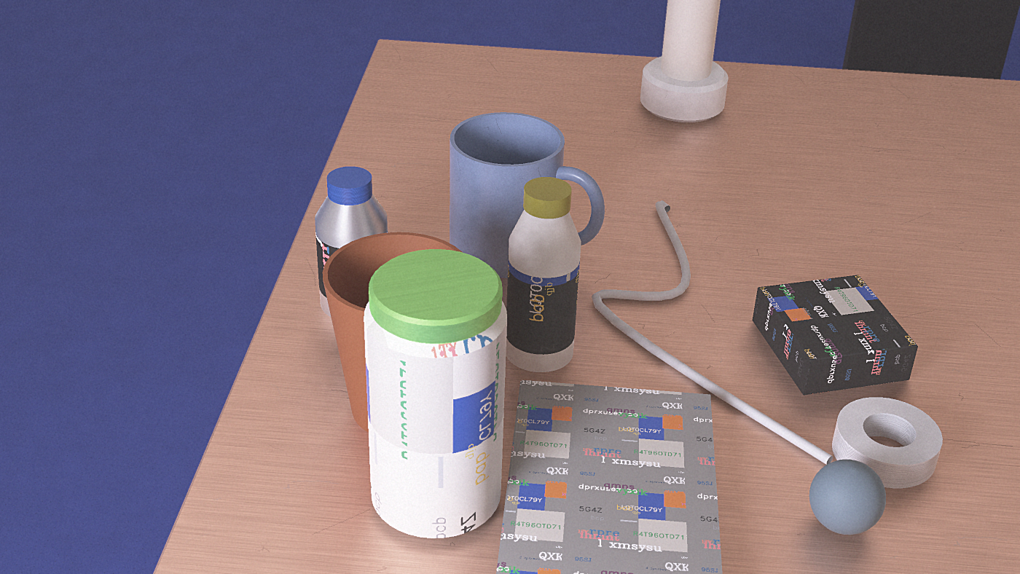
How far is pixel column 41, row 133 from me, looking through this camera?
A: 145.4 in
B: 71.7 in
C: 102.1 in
C
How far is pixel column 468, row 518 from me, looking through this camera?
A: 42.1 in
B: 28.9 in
B
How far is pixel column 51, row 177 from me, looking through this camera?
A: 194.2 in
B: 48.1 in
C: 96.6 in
C
